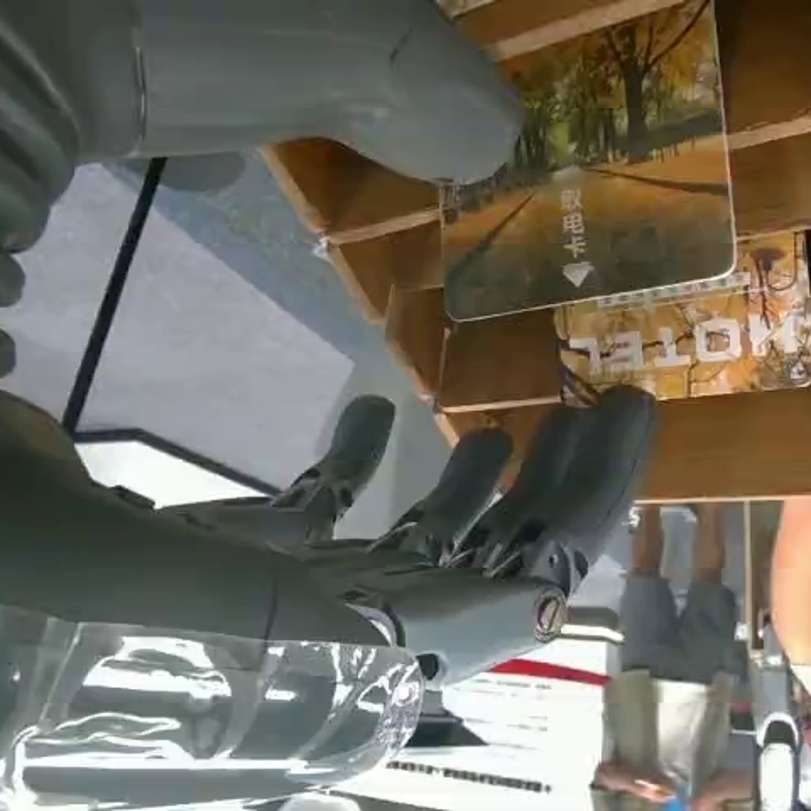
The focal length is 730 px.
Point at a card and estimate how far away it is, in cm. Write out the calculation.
Location: (713, 337)
Endpoints: (557, 334), (809, 308)
Size in the image = √((809 - 557)² + (334 - 308)²) = 253 px
Physical size ≈ 4.9 cm
Depth = focal length · physical size / size in the image = 730 · 4.9 / 253 = 14.1 cm
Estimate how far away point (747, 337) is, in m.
0.139
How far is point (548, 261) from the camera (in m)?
0.127
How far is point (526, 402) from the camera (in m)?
0.168
